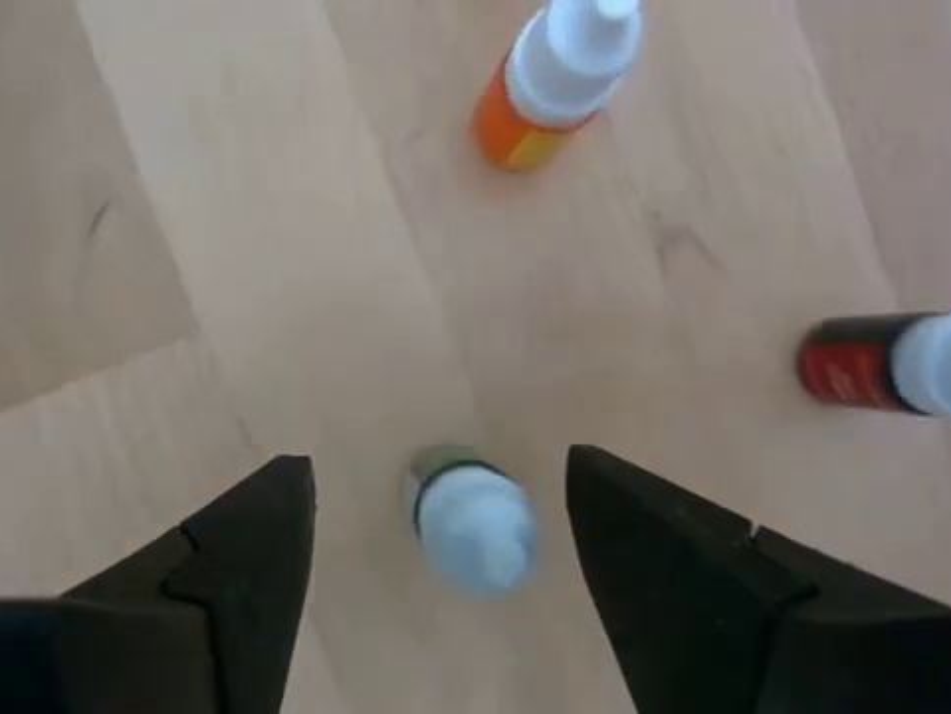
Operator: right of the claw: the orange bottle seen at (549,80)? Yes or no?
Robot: yes
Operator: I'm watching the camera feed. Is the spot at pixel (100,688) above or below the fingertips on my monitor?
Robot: below
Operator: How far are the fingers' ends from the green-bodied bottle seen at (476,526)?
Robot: 1.5 cm
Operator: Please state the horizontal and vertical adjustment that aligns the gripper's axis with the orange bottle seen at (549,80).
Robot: right 1.5 cm, up 6.2 cm
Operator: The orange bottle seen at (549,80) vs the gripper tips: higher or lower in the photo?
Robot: higher
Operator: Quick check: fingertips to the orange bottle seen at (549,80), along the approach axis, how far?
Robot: 1.3 cm
